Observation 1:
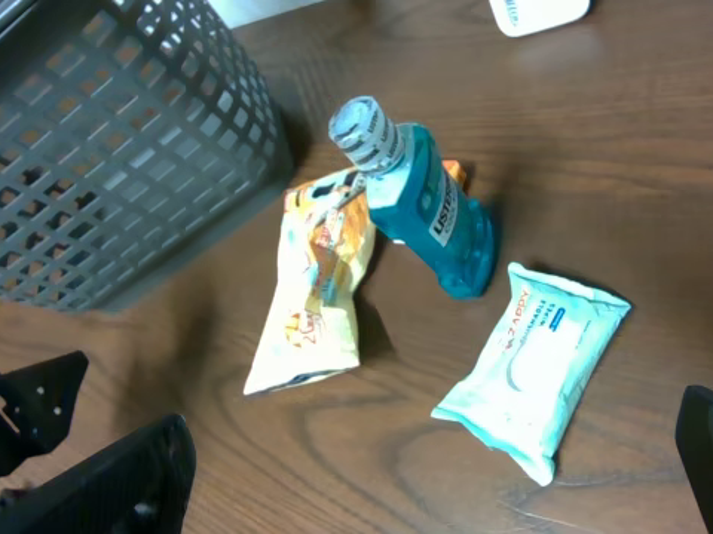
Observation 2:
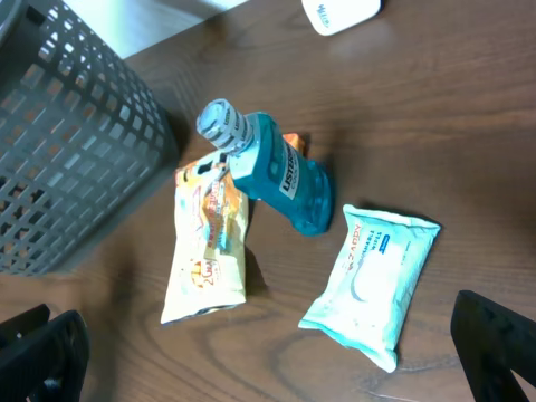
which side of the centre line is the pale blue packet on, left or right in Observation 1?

Right.

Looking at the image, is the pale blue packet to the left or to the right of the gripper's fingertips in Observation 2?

Right.

